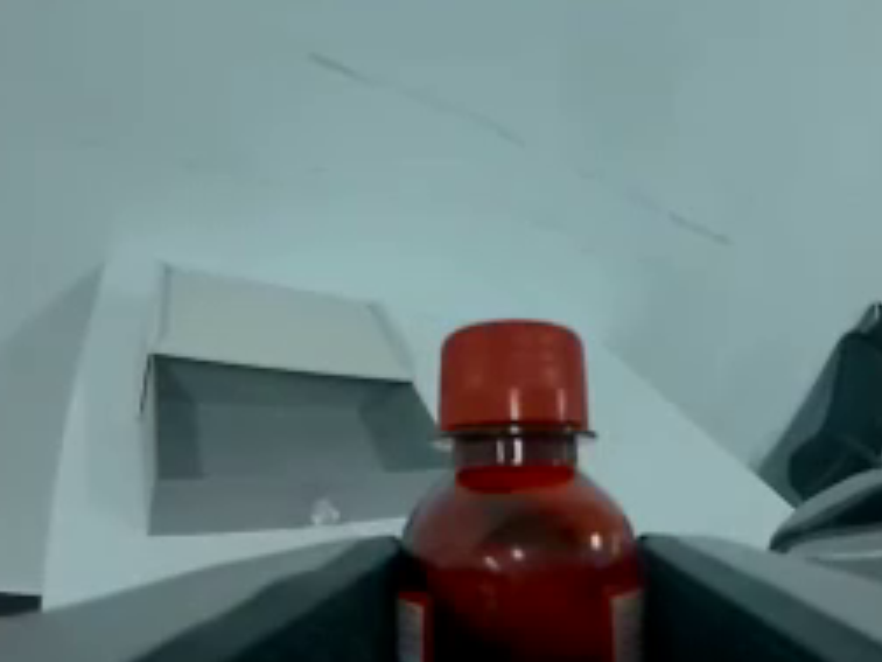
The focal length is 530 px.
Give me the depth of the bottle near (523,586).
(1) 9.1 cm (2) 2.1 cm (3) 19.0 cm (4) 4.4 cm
(1) 9.1 cm
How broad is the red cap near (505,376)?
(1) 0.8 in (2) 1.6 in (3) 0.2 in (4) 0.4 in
(1) 0.8 in
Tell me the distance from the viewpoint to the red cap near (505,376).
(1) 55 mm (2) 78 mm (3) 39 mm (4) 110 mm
(4) 110 mm
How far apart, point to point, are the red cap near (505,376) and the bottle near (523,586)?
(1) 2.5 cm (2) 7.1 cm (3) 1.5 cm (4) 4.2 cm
(4) 4.2 cm
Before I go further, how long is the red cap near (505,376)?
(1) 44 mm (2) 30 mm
(2) 30 mm
